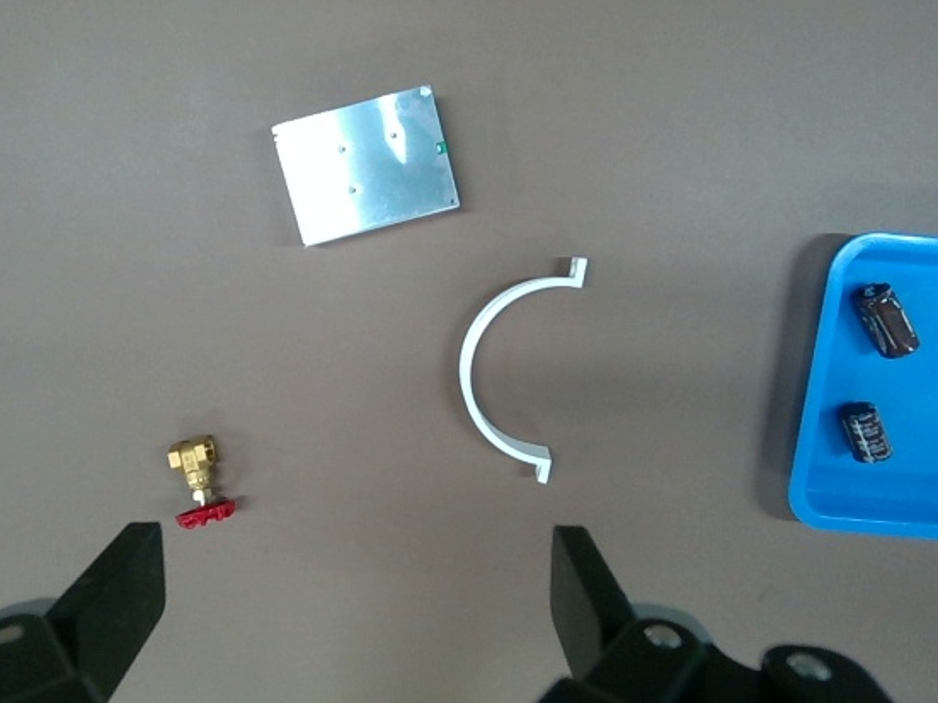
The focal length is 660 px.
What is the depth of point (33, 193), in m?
0.56
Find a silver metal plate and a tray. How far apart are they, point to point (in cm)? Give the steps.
Silver metal plate: at (365, 164), depth ≈ 52.5 cm
Tray: at (841, 492), depth ≈ 60.2 cm
Gap across the image ≈ 51.9 cm
Depth gap = 60.2 - 52.5 = 7.7 cm
Distance = sqrt(gap across the image^2 + depth gap^2) = sqrt(51.9^2 + 7.7^2) = 52.5 cm
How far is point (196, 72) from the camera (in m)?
0.55
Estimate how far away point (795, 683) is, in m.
0.09
